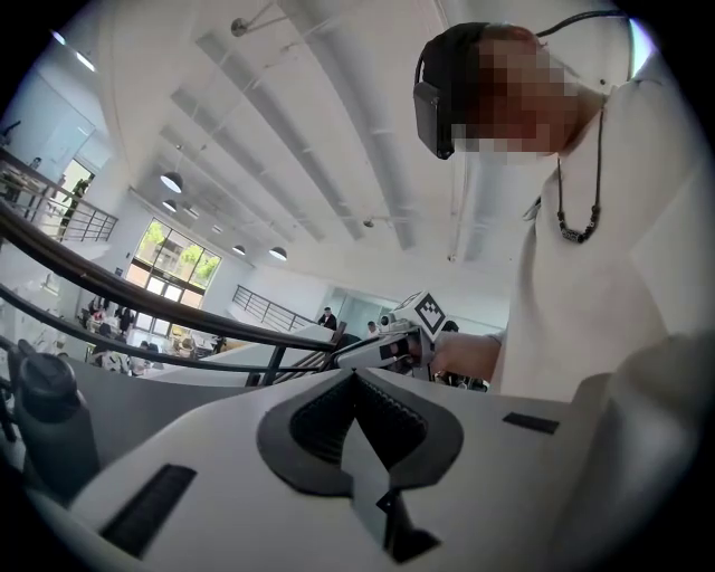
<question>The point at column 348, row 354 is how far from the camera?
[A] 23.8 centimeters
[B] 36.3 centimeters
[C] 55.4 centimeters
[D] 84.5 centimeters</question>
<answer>[A] 23.8 centimeters</answer>
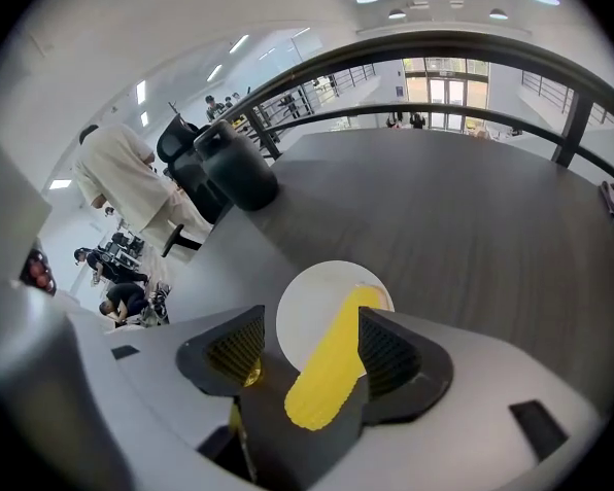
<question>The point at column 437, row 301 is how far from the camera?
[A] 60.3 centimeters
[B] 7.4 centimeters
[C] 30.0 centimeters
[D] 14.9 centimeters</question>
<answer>[D] 14.9 centimeters</answer>
